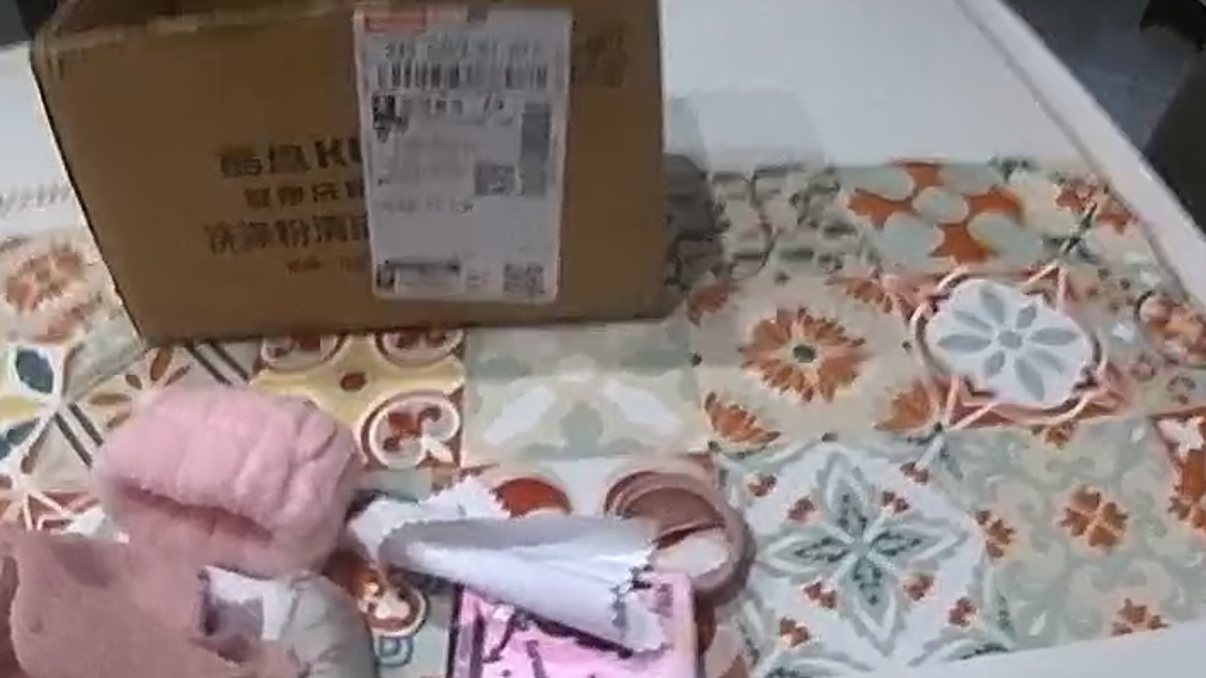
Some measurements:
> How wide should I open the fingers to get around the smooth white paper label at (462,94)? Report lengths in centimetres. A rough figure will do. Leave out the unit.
7
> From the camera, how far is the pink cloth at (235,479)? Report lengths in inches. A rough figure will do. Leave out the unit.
12
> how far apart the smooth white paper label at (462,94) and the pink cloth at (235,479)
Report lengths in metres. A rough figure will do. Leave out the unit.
0.15
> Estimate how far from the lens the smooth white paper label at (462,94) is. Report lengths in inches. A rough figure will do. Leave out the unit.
14
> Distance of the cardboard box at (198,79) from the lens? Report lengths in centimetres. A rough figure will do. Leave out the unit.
35
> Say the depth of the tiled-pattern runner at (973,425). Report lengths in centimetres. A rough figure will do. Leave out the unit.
37
